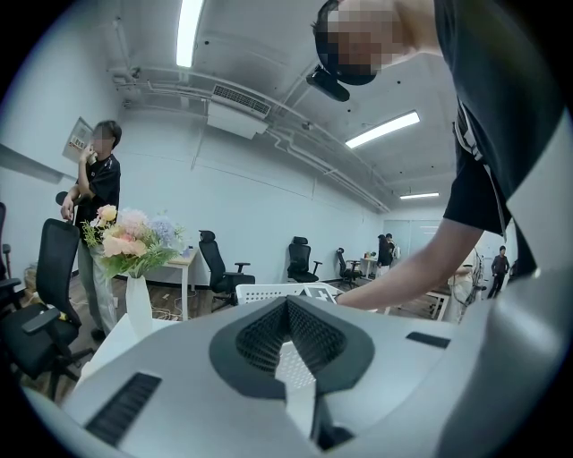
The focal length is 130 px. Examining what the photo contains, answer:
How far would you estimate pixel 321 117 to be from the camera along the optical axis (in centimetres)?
232.4

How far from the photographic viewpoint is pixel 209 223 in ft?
7.126

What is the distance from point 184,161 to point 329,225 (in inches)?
139.14

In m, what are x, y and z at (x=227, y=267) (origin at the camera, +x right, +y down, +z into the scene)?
(-1.069, 0.704, 2.353)

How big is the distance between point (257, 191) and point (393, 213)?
17.528 ft

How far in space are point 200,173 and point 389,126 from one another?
3.084 m

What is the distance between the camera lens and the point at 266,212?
2696 mm

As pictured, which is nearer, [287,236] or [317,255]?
[287,236]

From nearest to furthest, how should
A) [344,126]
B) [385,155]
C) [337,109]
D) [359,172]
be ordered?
[337,109]
[344,126]
[385,155]
[359,172]

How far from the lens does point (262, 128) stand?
77.11 inches

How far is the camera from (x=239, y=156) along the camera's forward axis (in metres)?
2.366

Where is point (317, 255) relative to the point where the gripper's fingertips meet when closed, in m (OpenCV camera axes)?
(0.813, 0.621, 3.281)

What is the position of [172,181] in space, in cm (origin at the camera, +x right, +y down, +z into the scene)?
(-188.2, -80.4, 179.6)

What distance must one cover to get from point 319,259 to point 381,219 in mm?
3771

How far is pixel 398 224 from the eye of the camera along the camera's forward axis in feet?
14.391

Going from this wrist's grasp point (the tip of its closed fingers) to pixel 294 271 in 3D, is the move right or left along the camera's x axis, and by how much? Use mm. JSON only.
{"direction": "right", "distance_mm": 172}

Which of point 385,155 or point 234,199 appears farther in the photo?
point 385,155

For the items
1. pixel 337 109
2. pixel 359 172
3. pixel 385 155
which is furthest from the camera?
pixel 359 172

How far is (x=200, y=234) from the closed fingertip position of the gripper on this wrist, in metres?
1.959

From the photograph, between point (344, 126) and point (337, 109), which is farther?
point (344, 126)

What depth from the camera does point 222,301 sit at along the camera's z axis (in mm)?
1893

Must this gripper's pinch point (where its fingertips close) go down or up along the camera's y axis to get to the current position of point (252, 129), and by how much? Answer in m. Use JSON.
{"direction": "up", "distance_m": 1.789}

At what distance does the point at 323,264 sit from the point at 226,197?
9.386 ft

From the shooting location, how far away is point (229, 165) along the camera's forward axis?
2.283 m

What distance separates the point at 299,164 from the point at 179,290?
3.583 metres

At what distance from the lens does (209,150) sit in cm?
207.1

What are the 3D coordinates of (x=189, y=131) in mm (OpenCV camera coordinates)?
(-1748, -1794, 1827)
